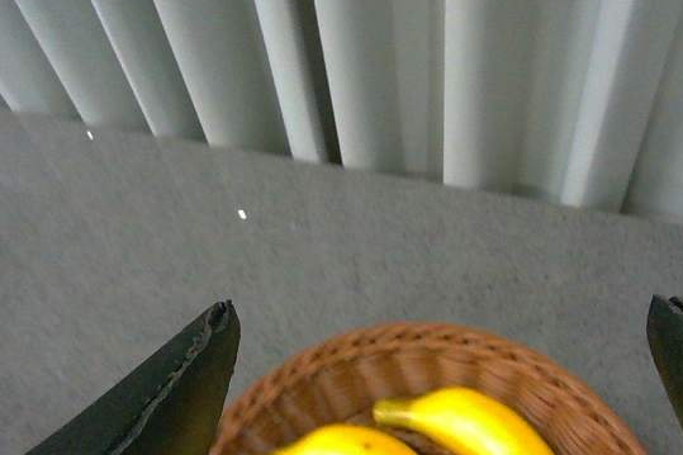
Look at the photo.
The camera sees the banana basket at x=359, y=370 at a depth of twelve inches.
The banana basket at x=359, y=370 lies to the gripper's left.
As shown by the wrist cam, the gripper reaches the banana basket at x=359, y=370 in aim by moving down.
